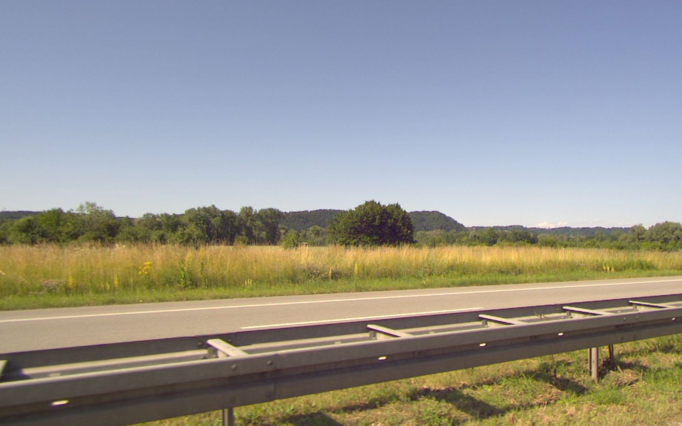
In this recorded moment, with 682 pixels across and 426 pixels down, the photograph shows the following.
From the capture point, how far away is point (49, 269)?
54.9 ft

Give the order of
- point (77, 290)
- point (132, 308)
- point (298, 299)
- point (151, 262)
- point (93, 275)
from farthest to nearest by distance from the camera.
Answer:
point (151, 262) > point (93, 275) > point (77, 290) > point (298, 299) > point (132, 308)

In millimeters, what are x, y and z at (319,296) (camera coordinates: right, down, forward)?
(-600, 2280, 13466)

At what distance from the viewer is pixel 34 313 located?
10314 millimetres

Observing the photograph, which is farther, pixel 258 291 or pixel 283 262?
pixel 283 262

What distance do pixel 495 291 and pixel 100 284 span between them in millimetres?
13475

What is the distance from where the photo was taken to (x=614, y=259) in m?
31.3

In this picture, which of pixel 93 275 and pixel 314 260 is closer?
pixel 93 275

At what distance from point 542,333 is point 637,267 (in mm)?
28063

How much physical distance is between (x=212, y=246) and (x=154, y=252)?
2849mm

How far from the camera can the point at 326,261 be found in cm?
2153

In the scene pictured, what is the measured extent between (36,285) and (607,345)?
17.0 metres

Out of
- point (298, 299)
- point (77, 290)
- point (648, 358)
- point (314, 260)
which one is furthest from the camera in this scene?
point (314, 260)

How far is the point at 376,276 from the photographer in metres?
21.7

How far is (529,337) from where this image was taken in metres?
4.09

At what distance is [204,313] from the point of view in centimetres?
984

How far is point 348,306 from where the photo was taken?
10.8 m

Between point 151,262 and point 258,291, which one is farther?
point 151,262

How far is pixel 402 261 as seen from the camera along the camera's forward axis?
24.1m

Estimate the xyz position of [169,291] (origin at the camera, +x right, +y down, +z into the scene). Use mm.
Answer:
(-5157, 2307, 14516)

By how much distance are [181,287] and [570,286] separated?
13378 millimetres

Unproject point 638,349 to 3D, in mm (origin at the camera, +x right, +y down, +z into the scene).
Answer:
(3918, 1730, 5990)

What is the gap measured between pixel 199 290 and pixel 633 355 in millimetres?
12380
